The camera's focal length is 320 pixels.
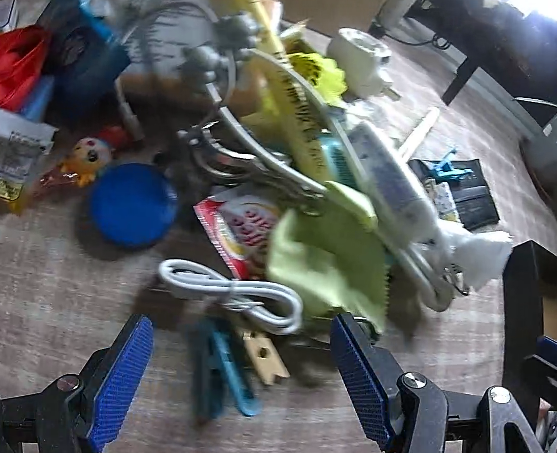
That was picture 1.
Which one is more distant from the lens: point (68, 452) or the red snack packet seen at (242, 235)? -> The red snack packet seen at (242, 235) is further away.
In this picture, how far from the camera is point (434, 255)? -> Point (434, 255) sits about 198 millimeters away.
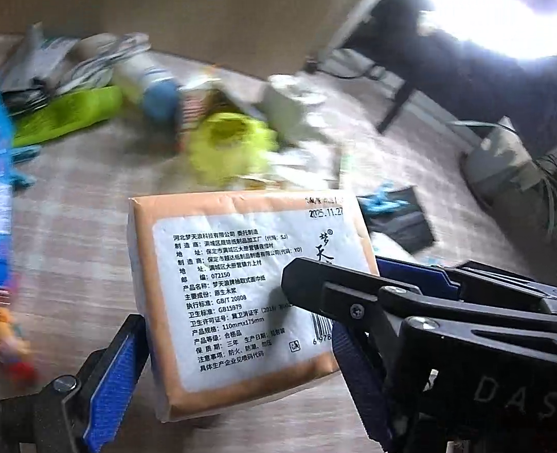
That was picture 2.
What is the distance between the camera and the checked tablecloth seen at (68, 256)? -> I'd estimate 168 millimeters.
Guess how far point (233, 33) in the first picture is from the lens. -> Looks like 146 millimeters.
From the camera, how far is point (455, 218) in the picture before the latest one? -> Estimated at 258 millimeters.
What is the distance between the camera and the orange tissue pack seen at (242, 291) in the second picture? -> Looks like 113 millimeters.
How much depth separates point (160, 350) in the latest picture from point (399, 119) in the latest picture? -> Just about 392 millimeters.
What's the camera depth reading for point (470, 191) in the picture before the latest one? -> It's 301 millimeters away.
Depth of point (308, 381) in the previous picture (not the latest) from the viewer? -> Maybe 187 millimeters.
